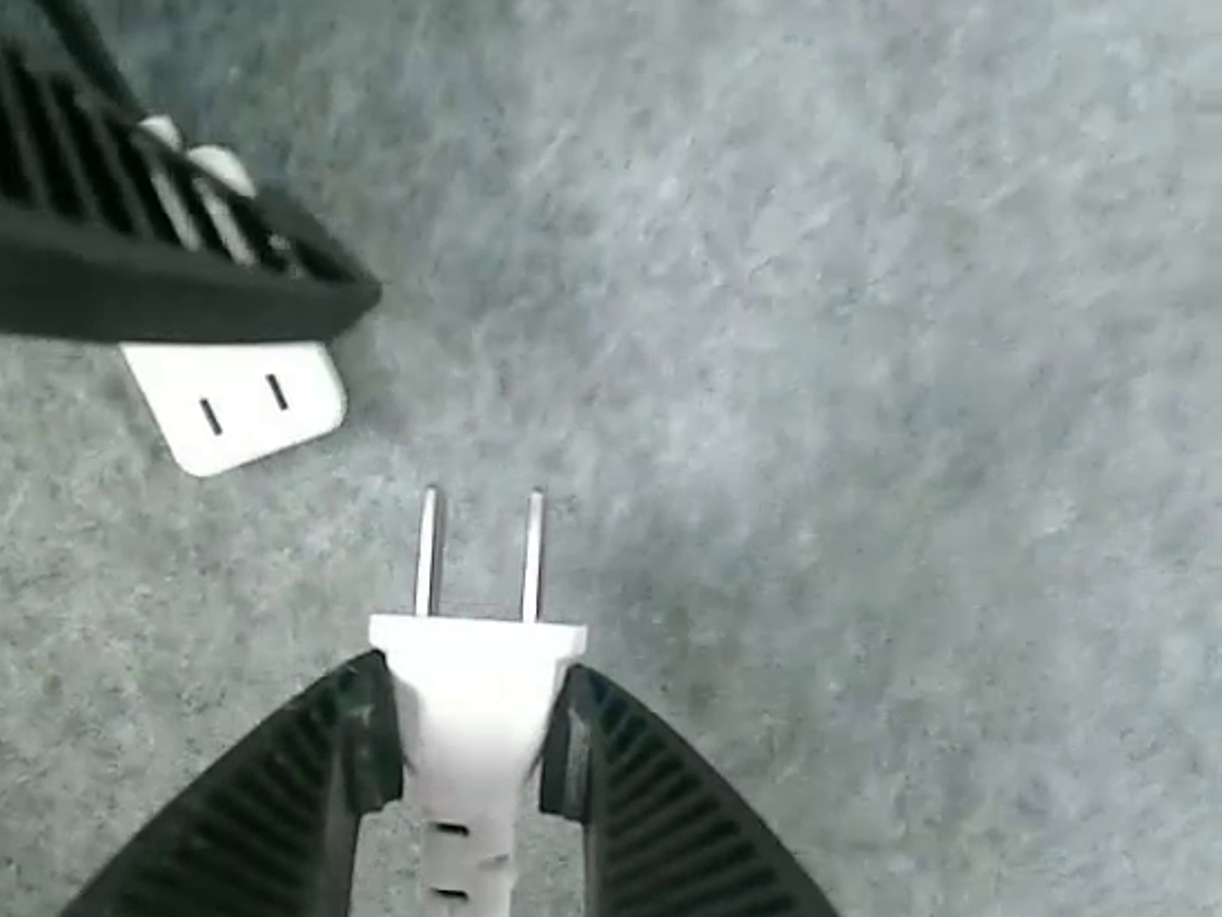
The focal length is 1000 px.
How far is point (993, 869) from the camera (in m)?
0.26
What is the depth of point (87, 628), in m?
0.20
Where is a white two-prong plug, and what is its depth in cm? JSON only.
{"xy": [472, 659], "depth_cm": 11.5}
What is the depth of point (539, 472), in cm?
20.7
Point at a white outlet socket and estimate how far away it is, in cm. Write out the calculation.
Location: (237, 406)
Edges: (155, 415), (328, 352)
Size in the image = √((328 − 155)² + (415 − 352)²) = 184 px
True size ≈ 3.1 cm
Distance = focal length × true size ÷ size in the image = 1000 × 3.1 ÷ 184 = 16.8 cm
